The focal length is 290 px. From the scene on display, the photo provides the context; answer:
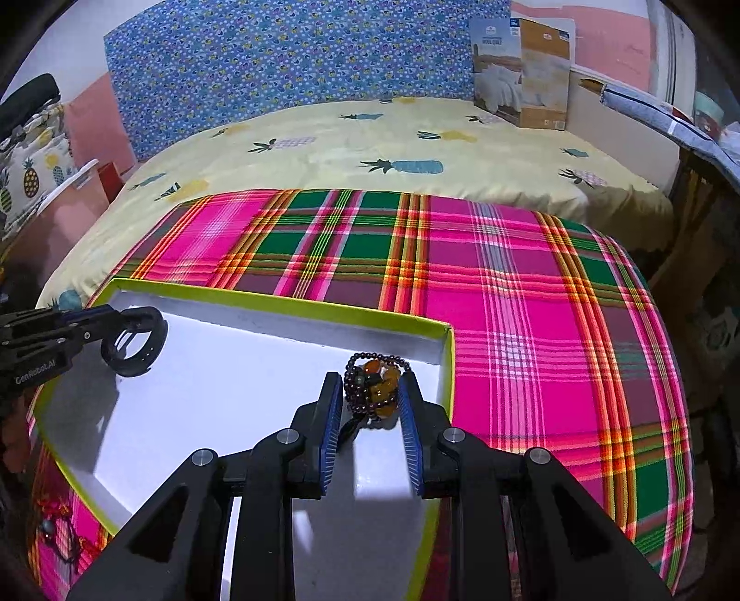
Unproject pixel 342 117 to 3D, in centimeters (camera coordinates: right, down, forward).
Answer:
(-9.6, -71.6, 87.9)

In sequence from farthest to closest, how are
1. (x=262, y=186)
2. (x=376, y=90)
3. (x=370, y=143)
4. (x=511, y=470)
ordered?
(x=376, y=90) → (x=370, y=143) → (x=262, y=186) → (x=511, y=470)

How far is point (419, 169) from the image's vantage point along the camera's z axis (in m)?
0.498

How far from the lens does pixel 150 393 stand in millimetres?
140

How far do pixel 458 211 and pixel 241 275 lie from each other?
202mm

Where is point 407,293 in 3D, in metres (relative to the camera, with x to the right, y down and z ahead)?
(0.026, -0.011, 0.187)

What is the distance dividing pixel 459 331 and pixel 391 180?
0.381m

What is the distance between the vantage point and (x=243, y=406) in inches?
5.42

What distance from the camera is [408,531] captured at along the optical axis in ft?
0.313

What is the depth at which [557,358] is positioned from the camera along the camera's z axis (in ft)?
0.477

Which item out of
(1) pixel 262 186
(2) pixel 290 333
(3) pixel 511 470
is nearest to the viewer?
(3) pixel 511 470

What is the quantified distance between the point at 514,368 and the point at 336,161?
1.833 feet

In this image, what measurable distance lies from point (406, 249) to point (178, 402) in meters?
0.194

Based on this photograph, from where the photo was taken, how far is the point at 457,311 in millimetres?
175

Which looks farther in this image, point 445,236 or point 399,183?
point 399,183

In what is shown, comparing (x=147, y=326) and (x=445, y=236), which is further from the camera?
(x=445, y=236)

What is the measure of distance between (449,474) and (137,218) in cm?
73.9

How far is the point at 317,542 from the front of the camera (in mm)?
93

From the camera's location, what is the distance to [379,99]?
41.03 inches

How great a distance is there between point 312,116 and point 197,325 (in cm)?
106.5

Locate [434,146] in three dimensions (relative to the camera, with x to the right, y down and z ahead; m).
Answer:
(0.163, -0.403, 0.605)

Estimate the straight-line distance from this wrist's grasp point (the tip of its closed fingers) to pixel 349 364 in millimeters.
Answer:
16

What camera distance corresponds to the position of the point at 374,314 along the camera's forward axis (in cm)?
13.6

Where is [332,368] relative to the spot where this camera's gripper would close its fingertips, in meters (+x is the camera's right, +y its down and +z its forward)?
(-0.020, -0.005, 0.022)

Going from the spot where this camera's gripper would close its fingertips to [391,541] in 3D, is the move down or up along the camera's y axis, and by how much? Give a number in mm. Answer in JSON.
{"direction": "down", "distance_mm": 64}

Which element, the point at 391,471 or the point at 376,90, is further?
the point at 376,90

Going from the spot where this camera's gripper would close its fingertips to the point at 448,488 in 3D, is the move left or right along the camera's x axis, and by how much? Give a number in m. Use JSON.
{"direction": "right", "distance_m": 0.020}
